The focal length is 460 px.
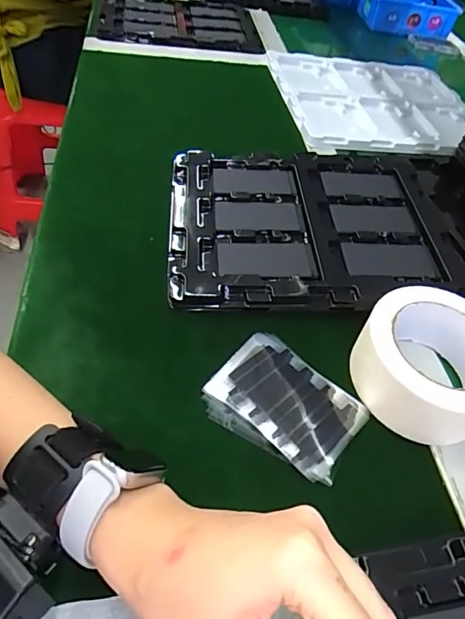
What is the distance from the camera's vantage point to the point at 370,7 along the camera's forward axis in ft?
3.521

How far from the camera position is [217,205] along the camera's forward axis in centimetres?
48.9

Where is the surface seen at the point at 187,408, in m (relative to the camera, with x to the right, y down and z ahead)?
(-0.033, 0.073, 0.341)

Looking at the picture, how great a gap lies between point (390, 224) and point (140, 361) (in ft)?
0.977

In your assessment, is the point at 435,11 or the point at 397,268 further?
the point at 435,11

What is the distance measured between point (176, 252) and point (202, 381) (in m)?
0.141

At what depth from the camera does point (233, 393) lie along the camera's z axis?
344 mm

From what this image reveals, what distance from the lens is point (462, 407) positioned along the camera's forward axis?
0.310m

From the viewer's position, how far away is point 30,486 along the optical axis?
23.2 cm

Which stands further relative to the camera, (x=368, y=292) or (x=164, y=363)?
(x=368, y=292)

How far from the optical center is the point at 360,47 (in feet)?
3.725

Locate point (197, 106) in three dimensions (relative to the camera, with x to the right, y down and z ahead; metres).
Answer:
(-0.064, -0.371, 0.818)

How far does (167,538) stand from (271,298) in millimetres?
235

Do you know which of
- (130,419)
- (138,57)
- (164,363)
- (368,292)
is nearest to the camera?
(130,419)

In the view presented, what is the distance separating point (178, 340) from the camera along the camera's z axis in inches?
14.94

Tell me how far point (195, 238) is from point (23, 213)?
3.766ft

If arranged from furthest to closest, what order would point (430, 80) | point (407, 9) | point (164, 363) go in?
point (407, 9)
point (430, 80)
point (164, 363)

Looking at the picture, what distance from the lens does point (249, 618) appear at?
0.596 ft

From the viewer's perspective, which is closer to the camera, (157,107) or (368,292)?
(368,292)

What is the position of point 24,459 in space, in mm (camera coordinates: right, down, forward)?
(-102, 73, 233)

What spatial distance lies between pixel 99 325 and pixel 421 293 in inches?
10.47

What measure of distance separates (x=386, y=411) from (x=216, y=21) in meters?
0.886

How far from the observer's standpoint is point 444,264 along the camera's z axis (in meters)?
0.446
